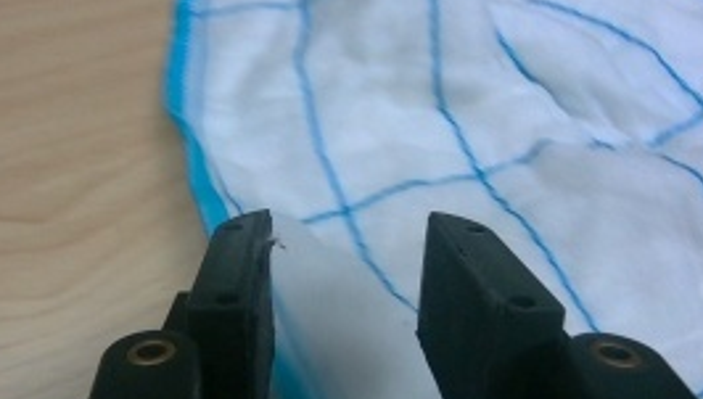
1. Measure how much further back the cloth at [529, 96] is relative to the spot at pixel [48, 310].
6.6 cm
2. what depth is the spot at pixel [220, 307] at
7.3 cm
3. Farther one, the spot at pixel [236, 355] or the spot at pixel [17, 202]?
the spot at pixel [17, 202]
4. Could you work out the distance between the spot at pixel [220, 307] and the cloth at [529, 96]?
16.5 cm
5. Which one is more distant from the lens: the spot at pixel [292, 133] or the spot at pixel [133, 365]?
the spot at pixel [292, 133]
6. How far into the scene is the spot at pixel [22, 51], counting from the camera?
19.7 cm
